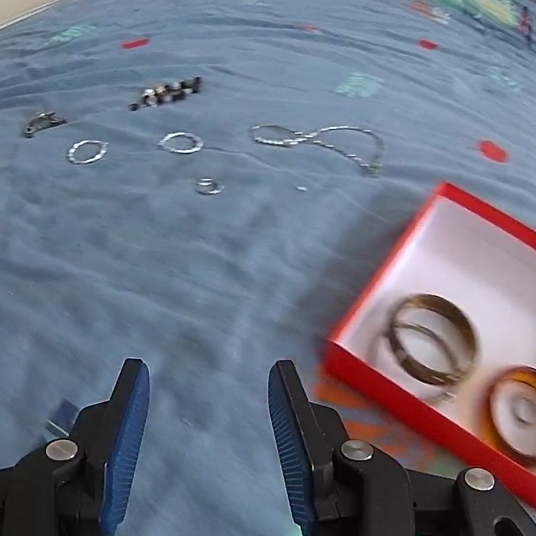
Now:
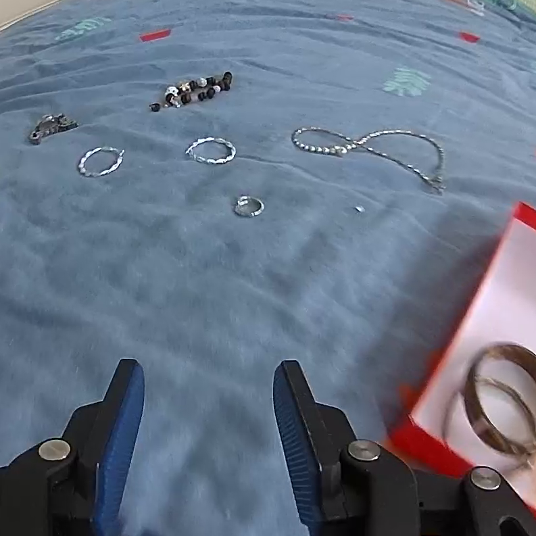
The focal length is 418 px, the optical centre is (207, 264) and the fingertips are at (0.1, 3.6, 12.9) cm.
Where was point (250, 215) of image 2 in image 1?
[210, 193]
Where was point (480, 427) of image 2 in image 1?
[401, 359]
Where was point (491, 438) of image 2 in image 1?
[413, 369]
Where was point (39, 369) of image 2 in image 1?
[34, 313]
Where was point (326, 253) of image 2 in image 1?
[270, 222]
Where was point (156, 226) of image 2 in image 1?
[132, 202]
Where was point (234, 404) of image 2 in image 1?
[192, 335]
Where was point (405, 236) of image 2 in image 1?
[341, 209]
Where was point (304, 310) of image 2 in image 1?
[250, 263]
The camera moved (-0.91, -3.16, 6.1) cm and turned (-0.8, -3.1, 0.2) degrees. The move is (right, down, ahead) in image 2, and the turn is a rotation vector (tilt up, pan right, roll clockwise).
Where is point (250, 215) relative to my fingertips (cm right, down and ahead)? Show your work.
Match in image 1: (210, 193)
Lens distortion: small
Without the rotation = (210, 193) rotated by (0.8, 3.1, -0.2) degrees = (232, 187)
Shift in y = 187 - 215 = -28 px
Pixels from centre = 187 - 264 = -77 px
Depth = (focal length * move down - pixels from centre * move ahead) / shift = (418 * (-3.16) - (-77) * 6.1) / (-28) = (-1320.88 - (-469.7)) / (-28) = -851.18 / (-28) = 30.4 cm
Right of the camera = (x - centre x) * depth / focal length = (250 - 207) * 30.4 / 418 = 3.1 cm
Down from the camera = (y - centre y) * depth / focal length = (215 - 264) * 30.4 / 418 = -3.6 cm
Offset = (right, down, depth) - fingertips = (3.1, -3.6, 30.4) - (0.1, 3.6, 12.9) = (3.0, -7.2, 17.5) cm
Would the fingertips close on that exact spot? no
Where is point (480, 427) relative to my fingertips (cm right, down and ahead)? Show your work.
Match in image 1: (401, 359)
Lens distortion: too large to triangulate
Depth by eye ≈ 18.1 cm
Right of the camera ≈ 15.0 cm
Down from the camera ≈ 9.0 cm
Offset = (right, down, depth) - fingertips = (15.0, 9.0, 18.1) - (0.1, 3.6, 12.9) = (14.9, 5.4, 5.2) cm
Would the fingertips close on that exact spot? no
